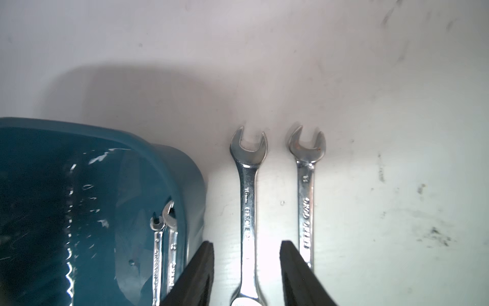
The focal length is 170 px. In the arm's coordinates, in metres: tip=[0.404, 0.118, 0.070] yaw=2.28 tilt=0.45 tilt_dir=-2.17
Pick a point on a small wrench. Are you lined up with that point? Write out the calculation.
Small wrench: at (308, 156)
Spot straight below the gripper: (253, 210)
Gap right in the picture: about 0.046 m
Gap up in the picture: about 0.046 m
Picture right, in the arm's axes = (cos(yaw), sin(yaw)) = (cos(2.28), sin(2.28)) = (-0.651, 0.759)
Picture up, in the arm's axes = (-sin(yaw), cos(yaw)) = (-0.759, -0.651)
Move = gap right * picture right + gap up * picture up = 0.046 * (-0.651, 0.759) + 0.046 * (-0.759, -0.651) = (-0.065, 0.005) m
Target = tip + move = (0.404, 0.118) + (-0.065, 0.005) = (0.339, 0.123) m
Length of the move = sqrt((-0.065)^2 + 0.005^2) = 0.065 m
Lined up (within 0.02 m)? 0.065 >= 0.02, so no
